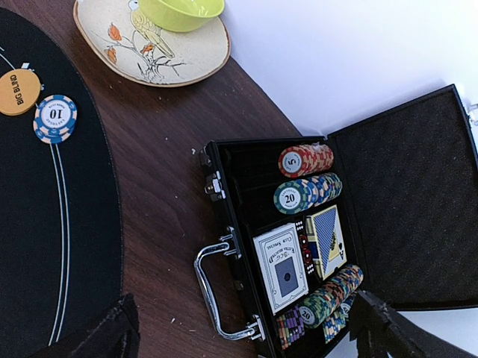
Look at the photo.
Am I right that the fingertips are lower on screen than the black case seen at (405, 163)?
yes
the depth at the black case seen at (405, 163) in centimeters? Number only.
29.2
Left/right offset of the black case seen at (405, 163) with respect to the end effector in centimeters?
21.7 to the right
